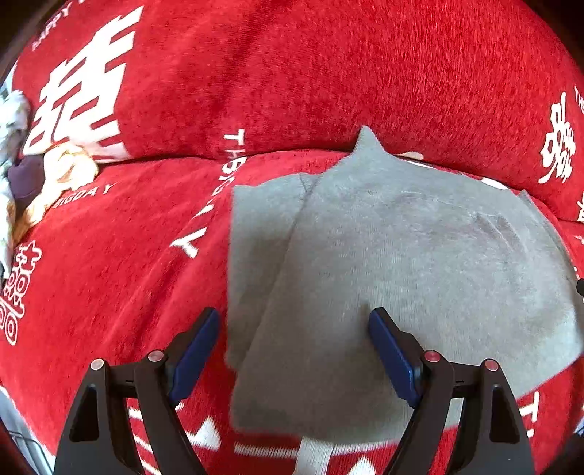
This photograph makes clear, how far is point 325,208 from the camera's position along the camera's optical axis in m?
0.18

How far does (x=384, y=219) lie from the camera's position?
17.4 cm

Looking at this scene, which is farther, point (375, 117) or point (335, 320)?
point (375, 117)

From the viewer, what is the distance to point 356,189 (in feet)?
0.66

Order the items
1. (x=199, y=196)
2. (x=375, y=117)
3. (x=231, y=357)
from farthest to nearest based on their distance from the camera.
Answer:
(x=199, y=196), (x=375, y=117), (x=231, y=357)

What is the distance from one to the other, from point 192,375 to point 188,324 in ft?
0.29

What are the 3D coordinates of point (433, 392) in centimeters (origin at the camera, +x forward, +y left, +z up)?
(5.2, -4.5, -4.7)

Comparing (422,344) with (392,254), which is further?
(392,254)

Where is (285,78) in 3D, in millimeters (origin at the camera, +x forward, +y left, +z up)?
(198, 10, 190)

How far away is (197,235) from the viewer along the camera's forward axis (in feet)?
0.68

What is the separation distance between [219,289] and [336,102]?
8.98 inches

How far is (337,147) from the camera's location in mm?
275

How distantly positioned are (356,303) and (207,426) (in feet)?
0.41

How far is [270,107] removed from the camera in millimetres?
228

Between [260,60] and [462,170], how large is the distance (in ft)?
1.07

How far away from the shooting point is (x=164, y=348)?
5.58 inches

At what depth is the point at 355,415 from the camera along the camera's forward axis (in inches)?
3.53

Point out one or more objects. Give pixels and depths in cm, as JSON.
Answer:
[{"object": "flat grey knit cloth", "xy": [401, 263], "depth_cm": 14.3}]
